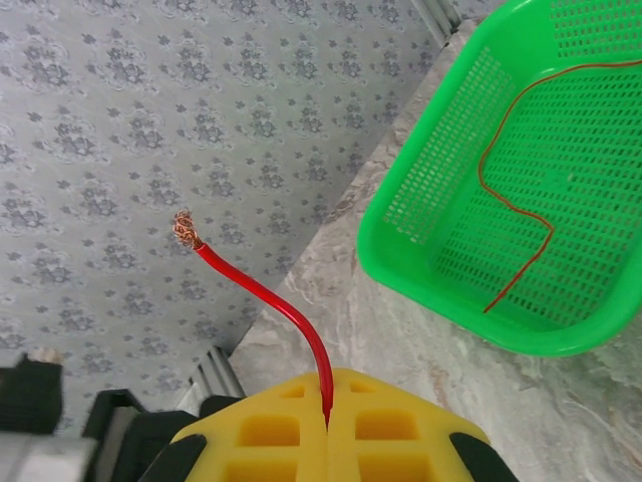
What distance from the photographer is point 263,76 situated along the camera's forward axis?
0.593 metres

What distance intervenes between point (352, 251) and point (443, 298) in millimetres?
259

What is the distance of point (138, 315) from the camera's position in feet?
2.057

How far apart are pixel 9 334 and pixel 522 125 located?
73.3cm

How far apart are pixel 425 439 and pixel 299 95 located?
0.633 m

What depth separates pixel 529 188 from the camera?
16.81 inches

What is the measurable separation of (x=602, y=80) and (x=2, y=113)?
68.9cm

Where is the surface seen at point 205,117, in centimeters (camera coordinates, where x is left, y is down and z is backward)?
(17.2, -18.1, -57.2)

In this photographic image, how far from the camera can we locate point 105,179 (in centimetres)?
53.6

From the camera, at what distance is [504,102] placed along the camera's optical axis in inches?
19.22

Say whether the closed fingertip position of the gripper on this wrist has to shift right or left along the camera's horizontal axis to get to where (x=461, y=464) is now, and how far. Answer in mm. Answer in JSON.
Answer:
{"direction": "right", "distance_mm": 19}

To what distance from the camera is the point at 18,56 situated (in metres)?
0.448

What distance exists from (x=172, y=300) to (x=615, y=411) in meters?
0.590

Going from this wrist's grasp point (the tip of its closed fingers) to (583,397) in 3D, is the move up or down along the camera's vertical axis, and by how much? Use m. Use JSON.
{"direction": "down", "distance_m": 0.092}

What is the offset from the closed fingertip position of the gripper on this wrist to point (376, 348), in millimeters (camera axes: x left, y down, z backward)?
(-65, 94, -380)

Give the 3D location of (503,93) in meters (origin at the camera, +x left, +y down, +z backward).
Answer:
(-0.225, -0.184, -0.485)

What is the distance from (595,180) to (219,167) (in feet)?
1.604

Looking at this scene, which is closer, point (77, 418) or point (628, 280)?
point (628, 280)

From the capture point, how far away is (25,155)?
0.482 meters

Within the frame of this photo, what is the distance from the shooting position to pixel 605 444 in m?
0.294

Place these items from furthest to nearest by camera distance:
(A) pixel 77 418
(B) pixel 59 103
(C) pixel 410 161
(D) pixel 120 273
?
(A) pixel 77 418, (D) pixel 120 273, (B) pixel 59 103, (C) pixel 410 161

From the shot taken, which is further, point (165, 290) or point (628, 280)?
point (165, 290)

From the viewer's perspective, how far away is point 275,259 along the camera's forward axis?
2.364 feet

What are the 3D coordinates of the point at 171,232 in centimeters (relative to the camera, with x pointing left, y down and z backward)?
(23.5, -1.4, -60.6)

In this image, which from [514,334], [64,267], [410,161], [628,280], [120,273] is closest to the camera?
[628,280]

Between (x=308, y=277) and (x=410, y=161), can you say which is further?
(x=308, y=277)

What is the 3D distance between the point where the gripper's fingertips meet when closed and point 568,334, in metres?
0.235
